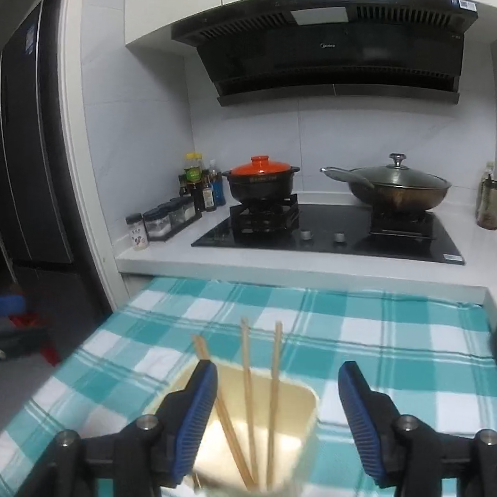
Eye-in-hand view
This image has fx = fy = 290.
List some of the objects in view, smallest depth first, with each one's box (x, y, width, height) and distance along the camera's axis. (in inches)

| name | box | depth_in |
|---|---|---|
| spice jar | [125, 213, 24, 37] | 31.2 |
| black pot with orange lid | [223, 155, 76, 48] | 31.4 |
| spice jar | [143, 206, 29, 33] | 33.7 |
| black gas stove | [192, 195, 272, 70] | 33.9 |
| spice jar | [168, 197, 18, 28] | 36.7 |
| spice jar | [181, 197, 15, 25] | 39.3 |

